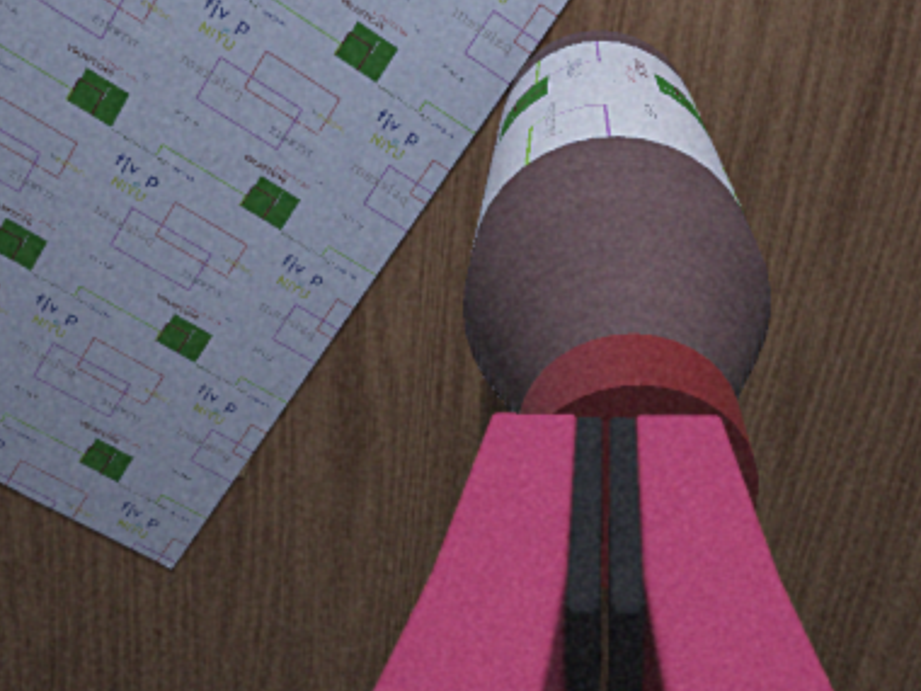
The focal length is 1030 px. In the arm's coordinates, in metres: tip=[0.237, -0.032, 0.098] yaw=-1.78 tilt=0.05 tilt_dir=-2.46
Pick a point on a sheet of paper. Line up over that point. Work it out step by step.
Sheet of paper: at (185, 25)
Going straight down, the gripper lands at: (598, 403)
Error right in the image: about -0.100 m
Error up in the image: about 0.015 m
Image right, in the arm's axes = (cos(yaw), sin(yaw)) = (cos(-1.78), sin(-1.78)) = (-0.208, -0.978)
Image up, in the arm's axes = (-sin(yaw), cos(yaw)) = (0.978, -0.208)
Move = error right * image right + error up * image up = -0.100 * (-0.208, -0.978) + 0.015 * (0.978, -0.208) = (0.035, 0.095) m
Goal = tip + move = (0.237, -0.032) + (0.035, 0.095) = (0.272, 0.063) m
Distance to move = sqrt(0.035^2 + 0.095^2) = 0.101 m
Already lined up (within 0.02 m)? 0.101 >= 0.02, so no
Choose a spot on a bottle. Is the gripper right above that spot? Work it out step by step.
Bottle: at (614, 250)
Going straight down, the gripper lands at: (598, 403)
Error right in the image: about 0.004 m
Error up in the image: about 0.006 m
Image right, in the arm's axes = (cos(yaw), sin(yaw)) = (cos(-1.78), sin(-1.78)) = (-0.208, -0.978)
Image up, in the arm's axes = (-sin(yaw), cos(yaw)) = (0.978, -0.208)
Move = error right * image right + error up * image up = 0.004 * (-0.208, -0.978) + 0.006 * (0.978, -0.208) = (0.005, -0.005) m
Goal = tip + move = (0.237, -0.032) + (0.005, -0.005) = (0.242, -0.037) m
Distance to move = sqrt(0.005^2 + (-0.005)^2) = 0.007 m
Lined up (within 0.02 m)? 0.007 < 0.02, so yes
